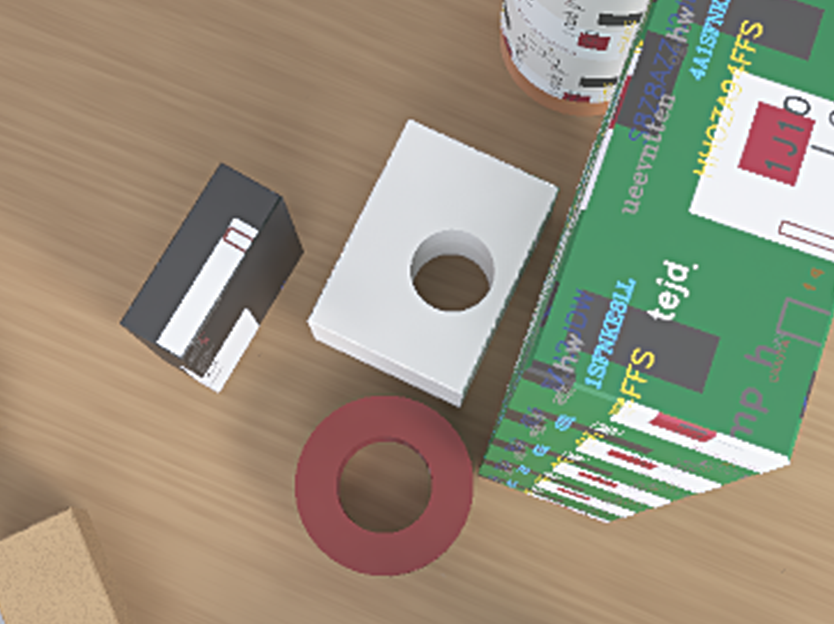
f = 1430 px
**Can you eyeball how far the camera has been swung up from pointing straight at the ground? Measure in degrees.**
11 degrees.

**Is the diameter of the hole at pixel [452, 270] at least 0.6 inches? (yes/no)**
Yes.

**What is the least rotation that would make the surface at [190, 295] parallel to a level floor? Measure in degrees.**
0 degrees.

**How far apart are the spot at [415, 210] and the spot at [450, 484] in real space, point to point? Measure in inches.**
3.6 inches.

